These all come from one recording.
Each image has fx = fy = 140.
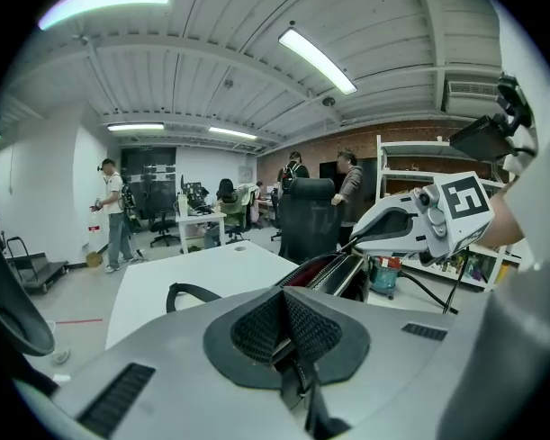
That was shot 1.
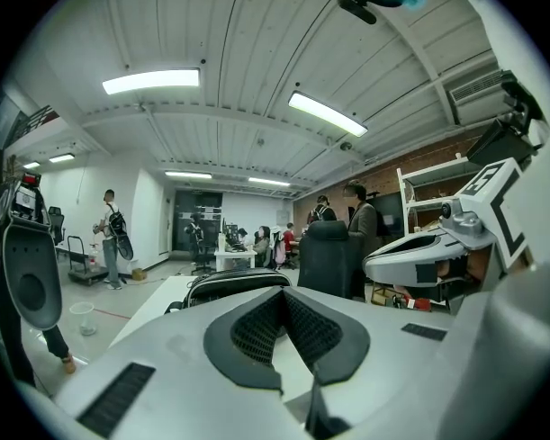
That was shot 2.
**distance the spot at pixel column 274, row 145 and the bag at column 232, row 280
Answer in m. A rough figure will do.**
2.9 meters

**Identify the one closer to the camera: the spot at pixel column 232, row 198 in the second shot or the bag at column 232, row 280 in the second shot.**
the bag at column 232, row 280 in the second shot

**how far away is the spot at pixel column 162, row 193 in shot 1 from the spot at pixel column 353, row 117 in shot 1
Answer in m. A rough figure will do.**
5.5 meters

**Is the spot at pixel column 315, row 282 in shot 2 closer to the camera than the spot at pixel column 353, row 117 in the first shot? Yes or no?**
yes

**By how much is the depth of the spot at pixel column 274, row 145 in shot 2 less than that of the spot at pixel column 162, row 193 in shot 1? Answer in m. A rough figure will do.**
0.9 meters

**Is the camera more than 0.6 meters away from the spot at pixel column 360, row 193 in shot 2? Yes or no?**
yes

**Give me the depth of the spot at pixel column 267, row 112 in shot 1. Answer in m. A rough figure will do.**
2.6 meters

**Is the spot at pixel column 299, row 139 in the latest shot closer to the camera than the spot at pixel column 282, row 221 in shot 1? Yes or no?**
no

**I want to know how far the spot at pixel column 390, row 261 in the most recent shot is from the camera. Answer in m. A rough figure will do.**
0.1 meters

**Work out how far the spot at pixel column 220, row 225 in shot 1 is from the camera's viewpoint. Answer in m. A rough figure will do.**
1.7 meters

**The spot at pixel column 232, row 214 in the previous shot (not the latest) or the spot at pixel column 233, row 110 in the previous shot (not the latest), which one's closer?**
the spot at pixel column 232, row 214 in the previous shot (not the latest)

